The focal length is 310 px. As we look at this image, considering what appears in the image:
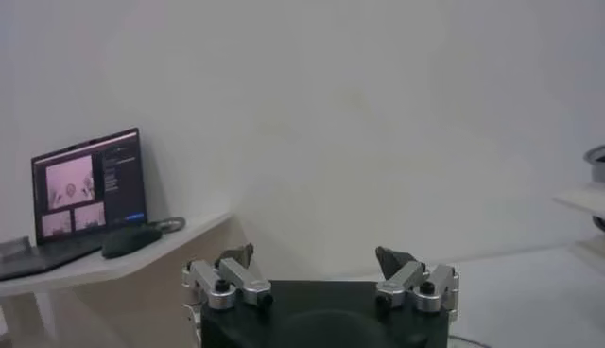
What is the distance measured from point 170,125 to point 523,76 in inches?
31.37

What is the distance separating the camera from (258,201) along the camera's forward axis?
0.760 meters

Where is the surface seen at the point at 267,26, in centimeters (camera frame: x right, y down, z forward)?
(-8.5, -34.1, 70.7)

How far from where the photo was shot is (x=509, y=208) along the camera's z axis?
632mm

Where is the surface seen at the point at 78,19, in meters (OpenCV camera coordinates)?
(-0.605, -0.419, 0.827)

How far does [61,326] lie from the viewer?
3.160 ft

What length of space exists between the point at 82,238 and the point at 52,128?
0.362 metres

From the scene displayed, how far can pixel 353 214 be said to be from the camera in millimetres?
709

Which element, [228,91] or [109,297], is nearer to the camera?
[228,91]

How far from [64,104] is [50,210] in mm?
297

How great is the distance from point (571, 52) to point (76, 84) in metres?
1.166

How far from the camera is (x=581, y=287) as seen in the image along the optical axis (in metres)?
0.472

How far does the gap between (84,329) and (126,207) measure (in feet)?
1.577

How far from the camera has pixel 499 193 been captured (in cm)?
63.3

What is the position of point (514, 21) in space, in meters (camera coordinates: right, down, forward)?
(0.407, -0.297, 0.595)

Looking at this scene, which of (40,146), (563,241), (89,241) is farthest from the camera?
(40,146)

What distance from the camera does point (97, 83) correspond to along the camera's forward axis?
83.4 cm

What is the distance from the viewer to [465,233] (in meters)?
0.657

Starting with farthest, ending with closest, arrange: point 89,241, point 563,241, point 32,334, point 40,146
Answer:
point 40,146
point 32,334
point 89,241
point 563,241

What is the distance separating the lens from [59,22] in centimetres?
84.3

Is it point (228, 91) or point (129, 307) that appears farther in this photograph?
point (129, 307)

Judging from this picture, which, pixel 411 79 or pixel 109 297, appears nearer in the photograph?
pixel 411 79

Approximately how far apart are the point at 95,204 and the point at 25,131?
367 millimetres
